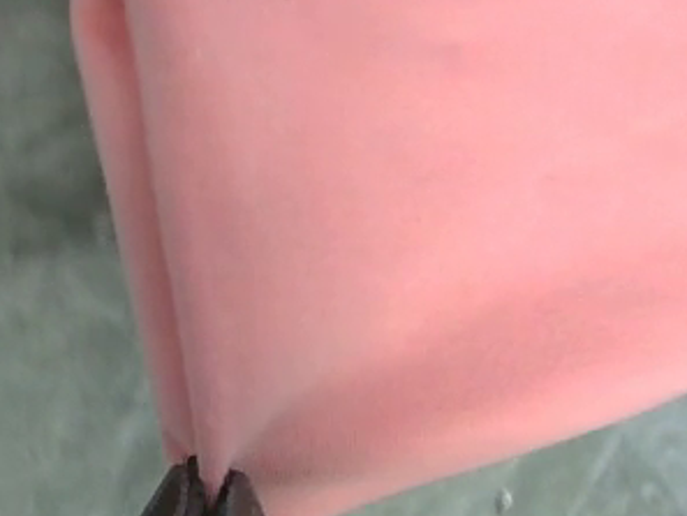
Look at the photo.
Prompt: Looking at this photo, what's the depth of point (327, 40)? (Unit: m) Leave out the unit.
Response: 0.185

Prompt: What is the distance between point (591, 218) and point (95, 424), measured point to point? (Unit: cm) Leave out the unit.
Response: 12.8

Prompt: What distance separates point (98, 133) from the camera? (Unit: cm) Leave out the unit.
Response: 18.7

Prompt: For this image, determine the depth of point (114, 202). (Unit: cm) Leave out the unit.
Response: 19.2

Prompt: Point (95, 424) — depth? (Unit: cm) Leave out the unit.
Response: 22.1

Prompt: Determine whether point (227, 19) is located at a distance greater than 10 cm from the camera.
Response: yes

